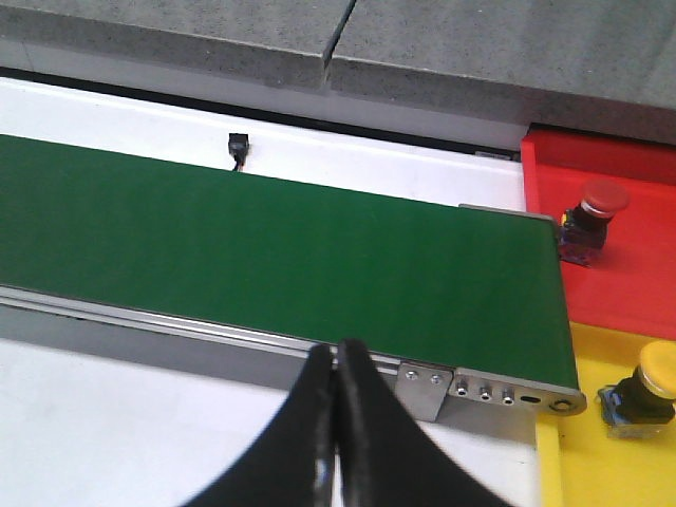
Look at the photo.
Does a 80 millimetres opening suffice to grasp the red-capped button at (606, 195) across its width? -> Yes.
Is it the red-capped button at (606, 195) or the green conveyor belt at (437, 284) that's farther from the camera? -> The red-capped button.
